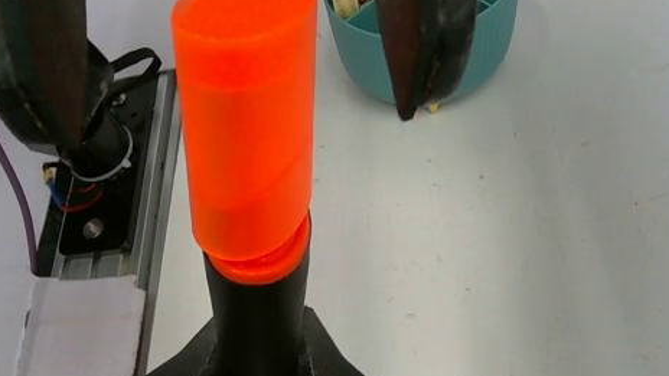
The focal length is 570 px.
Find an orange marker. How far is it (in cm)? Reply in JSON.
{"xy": [242, 25], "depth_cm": 6.2}
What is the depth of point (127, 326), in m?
0.46
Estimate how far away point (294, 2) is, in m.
0.06
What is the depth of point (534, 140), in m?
0.44
